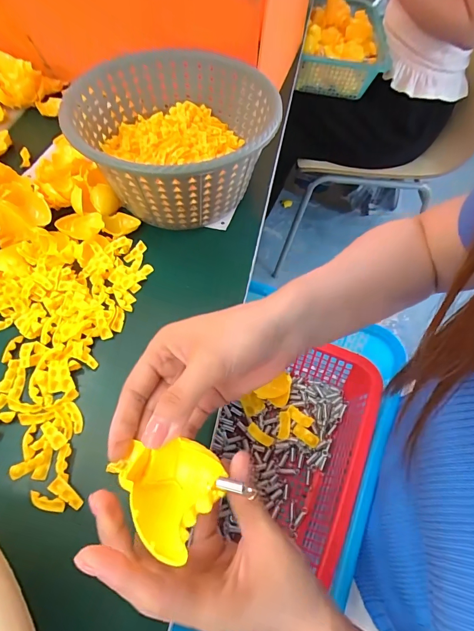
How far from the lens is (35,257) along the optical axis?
400 mm

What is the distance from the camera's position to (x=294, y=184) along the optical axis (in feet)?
5.074

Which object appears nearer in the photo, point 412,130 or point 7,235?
point 7,235

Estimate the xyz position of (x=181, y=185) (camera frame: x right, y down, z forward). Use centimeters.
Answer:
(-5.5, -12.9, 36.4)

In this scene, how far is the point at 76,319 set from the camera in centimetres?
36.6

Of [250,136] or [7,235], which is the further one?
[250,136]

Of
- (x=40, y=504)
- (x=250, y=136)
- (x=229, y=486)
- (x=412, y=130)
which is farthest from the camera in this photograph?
(x=412, y=130)

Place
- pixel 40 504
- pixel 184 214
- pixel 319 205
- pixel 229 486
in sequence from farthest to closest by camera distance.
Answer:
pixel 319 205
pixel 184 214
pixel 40 504
pixel 229 486

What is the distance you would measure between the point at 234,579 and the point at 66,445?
7.02 inches

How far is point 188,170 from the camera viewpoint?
33.4 centimetres

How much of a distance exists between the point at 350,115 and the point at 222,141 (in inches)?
22.48

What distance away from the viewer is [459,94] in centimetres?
89.7

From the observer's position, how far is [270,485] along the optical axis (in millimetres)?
421

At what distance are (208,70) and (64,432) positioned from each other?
441 millimetres

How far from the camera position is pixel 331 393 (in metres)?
0.471

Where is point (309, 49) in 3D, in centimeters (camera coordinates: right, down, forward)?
(16.7, -61.1, 84.7)

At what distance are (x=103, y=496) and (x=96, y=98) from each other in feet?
1.412

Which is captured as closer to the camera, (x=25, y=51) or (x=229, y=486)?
(x=229, y=486)

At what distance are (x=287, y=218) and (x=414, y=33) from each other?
0.768 meters

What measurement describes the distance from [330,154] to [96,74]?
2.186ft

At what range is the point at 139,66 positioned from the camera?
17.84 inches

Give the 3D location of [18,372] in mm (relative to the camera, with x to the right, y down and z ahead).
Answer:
(-199, 52, 337)

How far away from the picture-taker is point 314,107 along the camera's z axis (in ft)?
2.846
